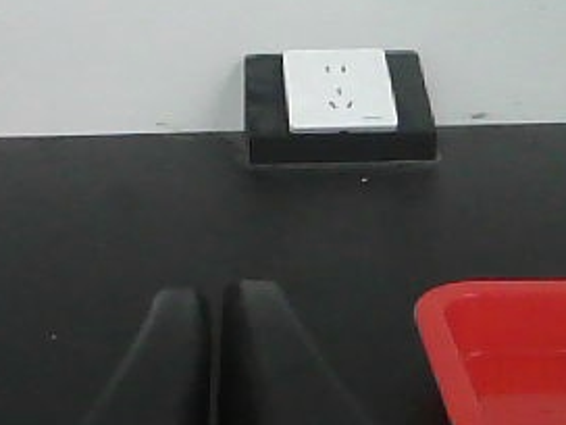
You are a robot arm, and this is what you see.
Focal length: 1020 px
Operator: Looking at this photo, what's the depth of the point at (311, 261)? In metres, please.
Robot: About 0.645 m
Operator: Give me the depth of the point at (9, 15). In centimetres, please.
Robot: About 83.6 cm
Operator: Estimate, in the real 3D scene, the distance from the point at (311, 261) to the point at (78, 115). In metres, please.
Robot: About 0.320 m
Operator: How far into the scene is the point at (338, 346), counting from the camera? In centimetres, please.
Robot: About 54.5 cm
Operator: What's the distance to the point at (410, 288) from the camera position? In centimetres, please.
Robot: About 61.0 cm
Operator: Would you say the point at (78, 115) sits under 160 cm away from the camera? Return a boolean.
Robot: True
